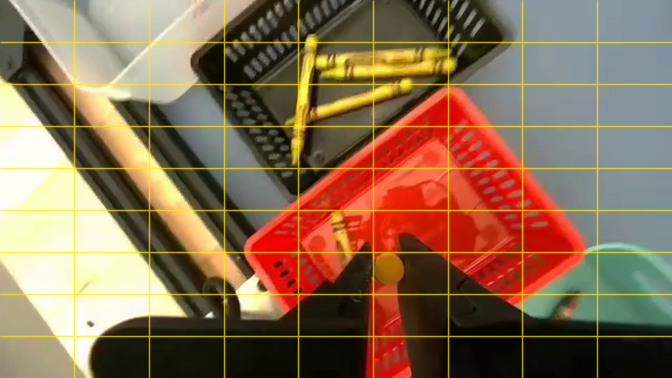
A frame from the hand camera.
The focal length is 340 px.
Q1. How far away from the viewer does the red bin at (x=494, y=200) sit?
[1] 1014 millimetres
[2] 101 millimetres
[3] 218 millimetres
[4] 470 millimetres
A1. 3

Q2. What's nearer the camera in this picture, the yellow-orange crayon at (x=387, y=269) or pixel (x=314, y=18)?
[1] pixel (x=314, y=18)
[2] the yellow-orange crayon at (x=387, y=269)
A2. 2

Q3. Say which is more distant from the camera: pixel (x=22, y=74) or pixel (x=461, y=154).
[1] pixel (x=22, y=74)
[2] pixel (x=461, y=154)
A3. 1

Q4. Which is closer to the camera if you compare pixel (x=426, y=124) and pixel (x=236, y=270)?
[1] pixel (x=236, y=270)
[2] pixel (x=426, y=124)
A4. 2

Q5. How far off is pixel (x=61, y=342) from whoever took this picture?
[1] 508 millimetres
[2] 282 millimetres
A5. 2

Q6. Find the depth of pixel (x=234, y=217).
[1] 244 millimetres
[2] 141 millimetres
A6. 1

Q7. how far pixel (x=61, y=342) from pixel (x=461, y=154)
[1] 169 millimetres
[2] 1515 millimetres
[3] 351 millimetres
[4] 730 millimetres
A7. 3

